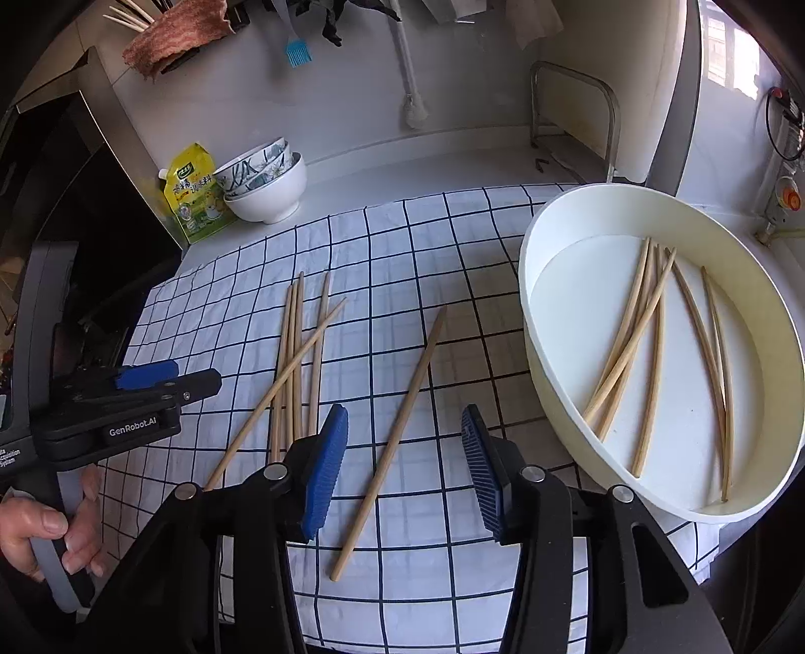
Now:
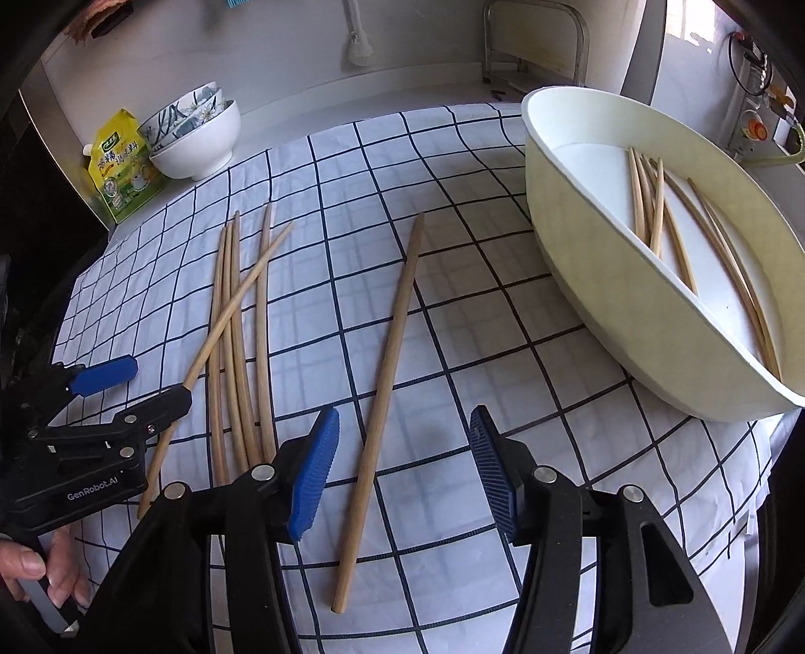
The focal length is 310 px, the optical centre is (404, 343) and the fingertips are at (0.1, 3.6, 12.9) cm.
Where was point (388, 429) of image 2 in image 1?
[391, 468]
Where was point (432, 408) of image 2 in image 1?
[422, 460]
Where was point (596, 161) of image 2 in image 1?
[608, 254]
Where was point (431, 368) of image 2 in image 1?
[427, 433]
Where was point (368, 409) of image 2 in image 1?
[380, 452]
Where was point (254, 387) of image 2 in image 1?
[306, 424]
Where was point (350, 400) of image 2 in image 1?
[370, 445]
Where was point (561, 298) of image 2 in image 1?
[534, 391]
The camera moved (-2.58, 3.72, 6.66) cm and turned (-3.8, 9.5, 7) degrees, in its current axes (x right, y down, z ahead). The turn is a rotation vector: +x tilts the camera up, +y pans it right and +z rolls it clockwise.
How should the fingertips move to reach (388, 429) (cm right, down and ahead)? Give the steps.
In image 1: (391, 468)
Lens distortion: small
With the camera's turn undone = (391, 468) rotated by (3.8, -9.5, -7) degrees = (354, 450)
Disparity in x = 354 - 388 = -34 px
Pixels from centre = 354 - 404 = -50 px
Depth = (focal length · move right - pixels from centre · move ahead) / disparity = (310 · (-2.58) - (-50) · 6.66) / (-34) = (-799.8 - (-333)) / (-34) = -466.8 / (-34) = 13.7 cm
Right of the camera = (x - centre x) · depth / focal length = (388 - 404) · 13.7 / 310 = -0.7 cm
Down from the camera = (y - centre y) · depth / focal length = (429 - 343) · 13.7 / 310 = 3.8 cm
From the fingertips = (right, down, depth) - fingertips = (-0.7, 3.8, 13.7) - (0.1, 3.6, 12.9) = (-0.8, 0.2, 0.8) cm
Is that point where the fingertips would close? maybe
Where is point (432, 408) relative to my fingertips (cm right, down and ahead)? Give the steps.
In image 1: (422, 460)
Lens distortion: small
With the camera's turn undone = (422, 460) rotated by (3.8, -9.5, -7) degrees = (383, 437)
Disparity in x = 383 - 432 = -49 px
Pixels from centre = 383 - 404 = -21 px
Depth = (focal length · move right - pixels from centre · move ahead) / disparity = (310 · (-2.58) - (-21) · 6.66) / (-49) = (-799.8 - (-139.86)) / (-49) = -659.94 / (-49) = 13.5 cm
Right of the camera = (x - centre x) · depth / focal length = (432 - 404) · 13.5 / 310 = 1.2 cm
Down from the camera = (y - centre y) · depth / focal length = (408 - 343) · 13.5 / 310 = 2.8 cm
From the fingertips = (right, down, depth) - fingertips = (1.2, 2.8, 13.5) - (0.1, 3.6, 12.9) = (1.1, -0.8, 0.6) cm
Is that point where the fingertips would close? maybe
